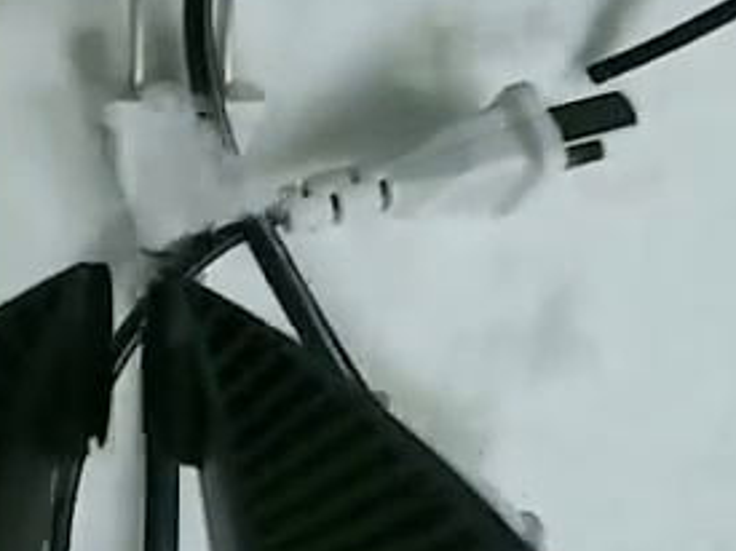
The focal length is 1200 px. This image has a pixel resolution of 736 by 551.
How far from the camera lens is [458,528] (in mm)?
100

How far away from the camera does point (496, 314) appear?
0.201m

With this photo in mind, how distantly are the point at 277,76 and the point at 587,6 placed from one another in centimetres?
5.3

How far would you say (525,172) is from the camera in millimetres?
172

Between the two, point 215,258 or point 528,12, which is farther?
point 528,12

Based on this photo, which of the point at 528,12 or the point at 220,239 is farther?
the point at 528,12

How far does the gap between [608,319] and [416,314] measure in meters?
0.035

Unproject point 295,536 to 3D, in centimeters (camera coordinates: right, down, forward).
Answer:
(-0.6, 2.1, 9.9)

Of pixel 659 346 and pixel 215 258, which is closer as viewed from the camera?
pixel 215 258

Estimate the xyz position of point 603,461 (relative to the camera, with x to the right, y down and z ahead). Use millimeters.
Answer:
(39, 31, 215)

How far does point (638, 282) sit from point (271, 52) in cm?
7.5

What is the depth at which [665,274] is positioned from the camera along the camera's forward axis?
0.211 m

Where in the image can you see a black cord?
(159, 504)

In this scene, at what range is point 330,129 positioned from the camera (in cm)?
18.4

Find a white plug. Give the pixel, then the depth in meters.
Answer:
(159, 159), 0.162 meters

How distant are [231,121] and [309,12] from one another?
2.5cm

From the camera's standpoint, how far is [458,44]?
0.619 feet

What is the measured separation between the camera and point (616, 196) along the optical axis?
0.205 meters

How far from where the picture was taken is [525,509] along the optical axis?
21.1 centimetres
